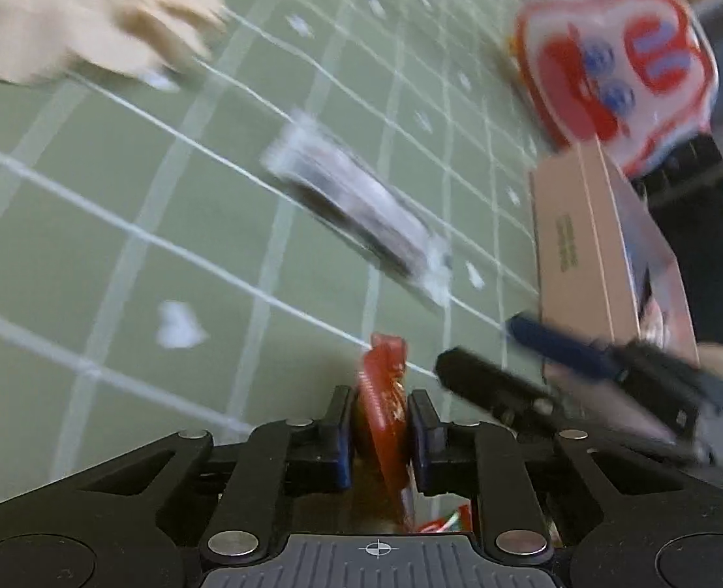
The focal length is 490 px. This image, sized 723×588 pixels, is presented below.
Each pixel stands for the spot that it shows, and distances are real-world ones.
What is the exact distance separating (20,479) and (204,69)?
179 millimetres

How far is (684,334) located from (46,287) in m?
0.501

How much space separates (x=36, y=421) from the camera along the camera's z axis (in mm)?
111

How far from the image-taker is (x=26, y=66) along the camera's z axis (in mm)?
133

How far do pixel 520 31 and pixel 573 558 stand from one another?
0.501m

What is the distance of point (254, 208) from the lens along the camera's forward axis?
18.9cm

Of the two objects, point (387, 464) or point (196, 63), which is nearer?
point (387, 464)

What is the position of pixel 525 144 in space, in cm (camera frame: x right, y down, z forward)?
(15.2, -13.9, 42.1)

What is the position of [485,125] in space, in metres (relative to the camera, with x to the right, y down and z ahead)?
(0.101, -0.137, 0.374)

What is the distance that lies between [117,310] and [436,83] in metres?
0.292

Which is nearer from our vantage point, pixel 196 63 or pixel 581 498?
pixel 581 498

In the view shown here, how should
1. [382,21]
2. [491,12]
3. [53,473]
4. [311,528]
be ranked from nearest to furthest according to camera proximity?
[53,473], [311,528], [382,21], [491,12]

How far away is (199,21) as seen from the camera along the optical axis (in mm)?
201

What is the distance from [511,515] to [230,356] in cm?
11.7

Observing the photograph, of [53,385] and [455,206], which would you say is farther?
[455,206]

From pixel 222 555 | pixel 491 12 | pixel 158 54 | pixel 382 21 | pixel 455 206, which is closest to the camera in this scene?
pixel 222 555

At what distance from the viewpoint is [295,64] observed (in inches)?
9.41

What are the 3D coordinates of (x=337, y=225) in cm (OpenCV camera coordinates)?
(-1.1, -3.1, 21.8)

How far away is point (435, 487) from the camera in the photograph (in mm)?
100

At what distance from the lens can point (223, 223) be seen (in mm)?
177

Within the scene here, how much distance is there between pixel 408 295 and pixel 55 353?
15.9 centimetres

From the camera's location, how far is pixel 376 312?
0.215 meters

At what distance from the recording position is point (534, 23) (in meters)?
0.419
